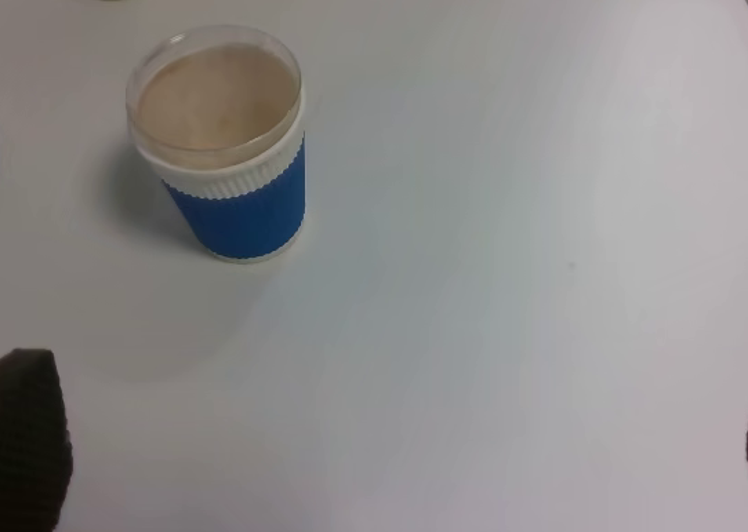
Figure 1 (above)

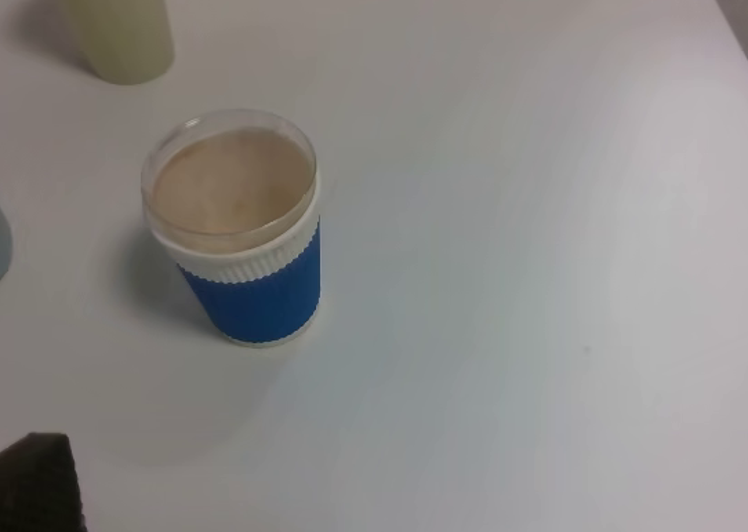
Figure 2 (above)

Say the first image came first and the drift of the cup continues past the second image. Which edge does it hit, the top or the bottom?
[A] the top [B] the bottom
B
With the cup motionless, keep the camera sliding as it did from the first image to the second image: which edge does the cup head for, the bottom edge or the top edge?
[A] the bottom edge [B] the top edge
A
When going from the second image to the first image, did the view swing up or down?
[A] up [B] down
B
